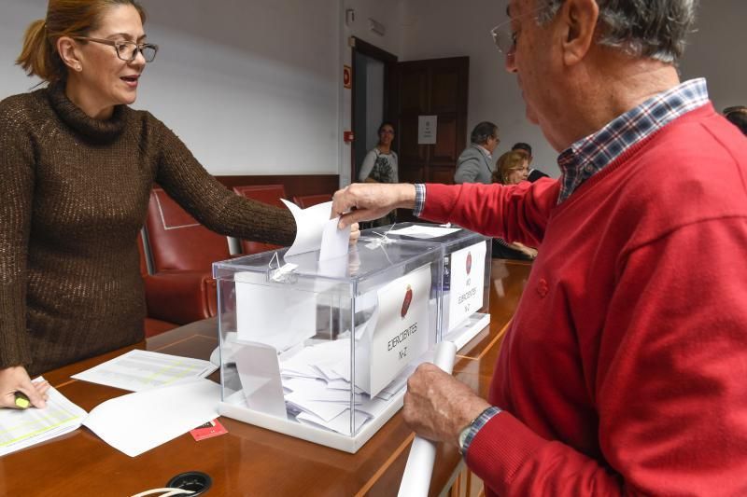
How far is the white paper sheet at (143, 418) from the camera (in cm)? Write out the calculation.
Edge pixels: (88, 428), (220, 385)
Actual size ≈ 23.7 cm
Size in the image = sqrt((220 - 88)^2 + (428 - 385)^2) = 139 px
Focal length ≈ 540 px
Distance from the camera = focal length * actual size / size in the image = 540 * 23.7 / 139 = 92.1 cm
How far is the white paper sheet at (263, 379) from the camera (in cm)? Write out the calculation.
Edge pixels: (254, 342), (266, 413)
Actual size ≈ 11.7 cm
Size in the image = sqrt((266 - 254)^2 + (413 - 342)^2) = 72 px
Distance from the camera = focal length * actual size / size in the image = 540 * 11.7 / 72 = 87.8 cm
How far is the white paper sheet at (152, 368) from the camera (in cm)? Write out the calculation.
Edge pixels: (76, 373), (211, 373)
Actual size ≈ 28.4 cm
Size in the image = 211 - 76 = 135 px
Distance from the camera = focal length * actual size / size in the image = 540 * 28.4 / 135 = 113.6 cm
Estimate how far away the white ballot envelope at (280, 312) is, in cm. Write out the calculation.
Edge pixels: (235, 312), (316, 312)
Actual size ≈ 13.6 cm
Size in the image = 316 - 235 = 81 px
Distance from the camera = focal length * actual size / size in the image = 540 * 13.6 / 81 = 90.7 cm
